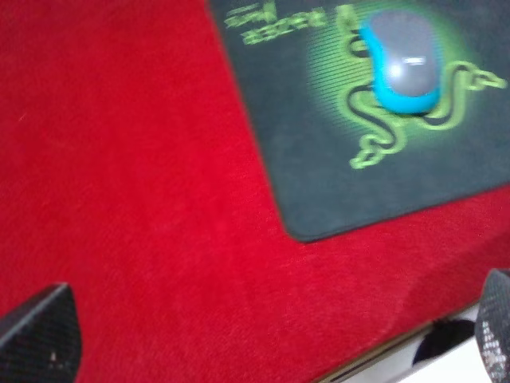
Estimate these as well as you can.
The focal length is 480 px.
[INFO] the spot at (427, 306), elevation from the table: 0 inches
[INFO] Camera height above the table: 14 inches
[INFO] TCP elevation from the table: 9 inches
